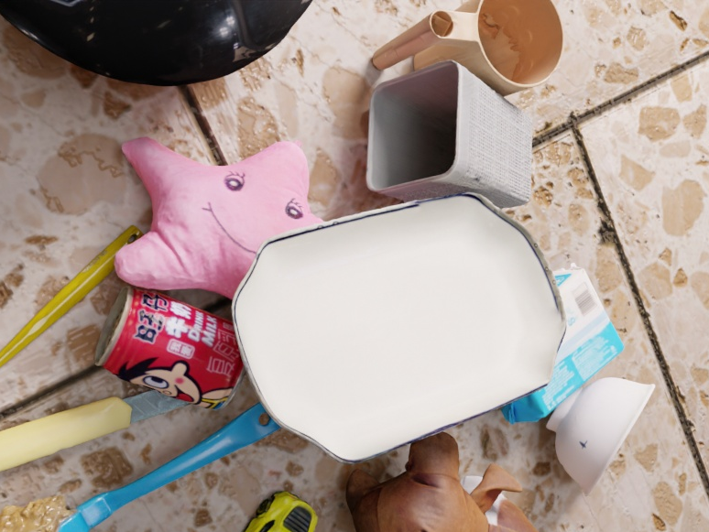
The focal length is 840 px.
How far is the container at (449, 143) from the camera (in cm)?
67.3
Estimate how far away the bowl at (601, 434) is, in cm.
76.5
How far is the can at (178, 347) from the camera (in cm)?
59.9
